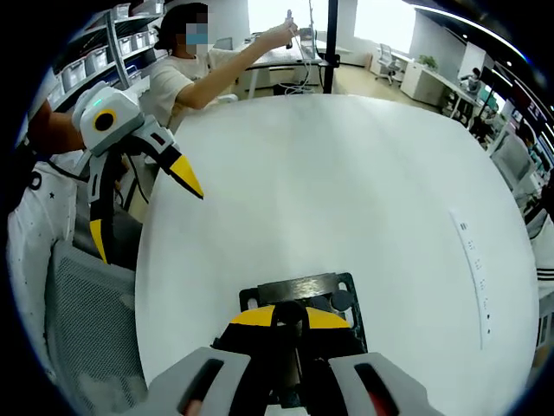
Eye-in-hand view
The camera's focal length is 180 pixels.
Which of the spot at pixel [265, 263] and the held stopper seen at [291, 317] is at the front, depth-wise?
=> held stopper seen at [291, 317]
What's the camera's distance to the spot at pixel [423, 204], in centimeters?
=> 26.8
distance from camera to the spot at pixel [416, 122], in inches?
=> 16.4
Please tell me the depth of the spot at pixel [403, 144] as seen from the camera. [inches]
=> 13.8
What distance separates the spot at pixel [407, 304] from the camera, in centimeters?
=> 19.2
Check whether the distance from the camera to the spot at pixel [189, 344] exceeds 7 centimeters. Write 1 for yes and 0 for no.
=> 1
